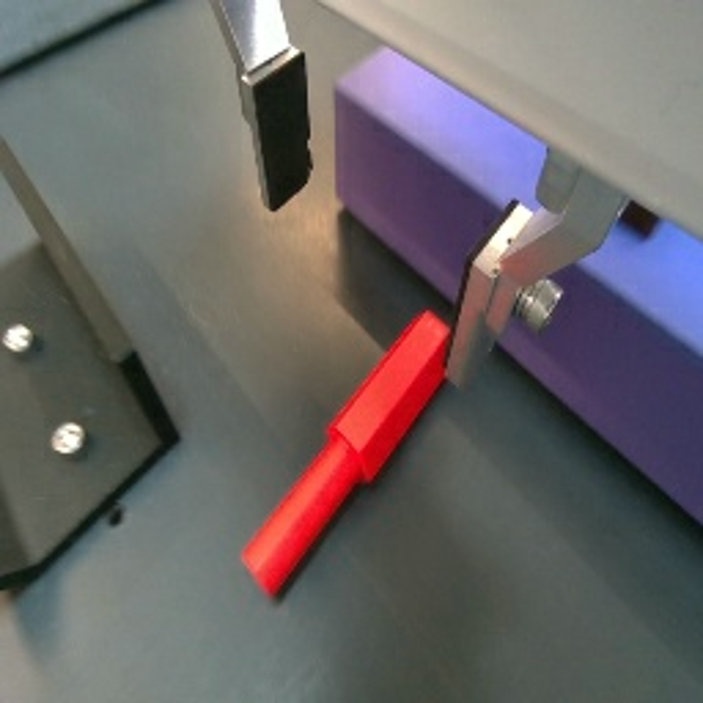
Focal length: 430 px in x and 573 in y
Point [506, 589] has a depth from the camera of 148 mm.
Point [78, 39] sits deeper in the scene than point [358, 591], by 169 mm.
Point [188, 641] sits 141 mm from the camera.
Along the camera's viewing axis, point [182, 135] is 263 mm out.
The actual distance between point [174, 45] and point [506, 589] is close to 336 mm.
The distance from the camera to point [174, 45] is 312 mm.
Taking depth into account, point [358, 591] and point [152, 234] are 170 mm apart.
